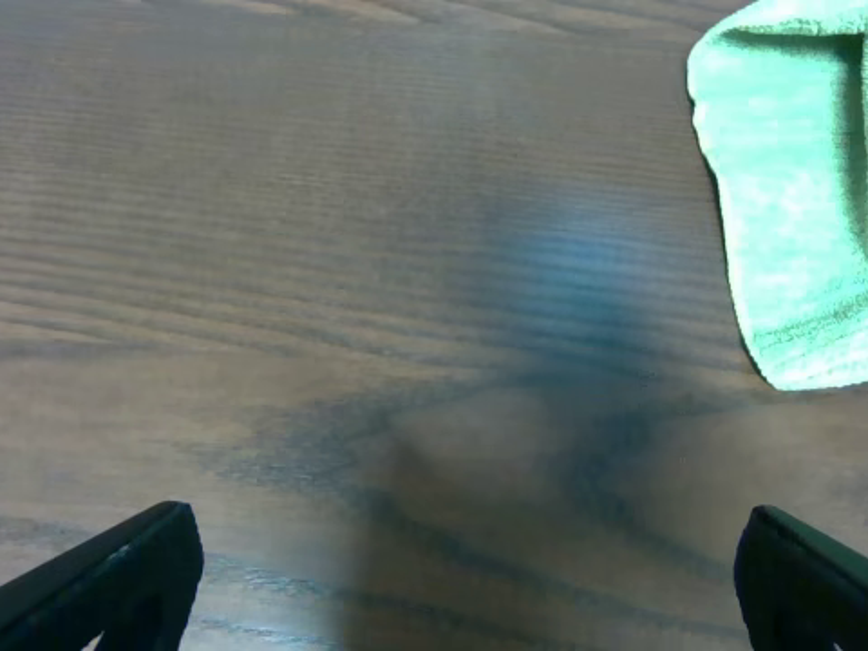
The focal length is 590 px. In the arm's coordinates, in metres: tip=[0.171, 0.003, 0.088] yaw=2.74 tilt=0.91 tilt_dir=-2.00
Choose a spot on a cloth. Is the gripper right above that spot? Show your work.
Cloth: pixel (867, 96)
Spot straight below the gripper: (448, 570)
Offset right in the picture ~ 0.187 m
Offset up in the picture ~ 0.202 m
Picture right, in the arm's axes = (cos(yaw), sin(yaw)) = (cos(2.74), sin(2.74)) = (-0.920, 0.391)
Picture up, in the arm's axes = (-sin(yaw), cos(yaw)) = (-0.391, -0.920)
Move = offset right * picture right + offset up * picture up = 0.187 * (-0.920, 0.391) + 0.202 * (-0.391, -0.920) = (-0.251, -0.113) m
Goal = tip + move = (0.171, 0.003) + (-0.251, -0.113) = (-0.080, -0.110) m
Length of the move = sqrt((-0.251)**2 + (-0.113)**2) = 0.275 m
Lined up (within 0.02 m)? 0.275 >= 0.02, so no
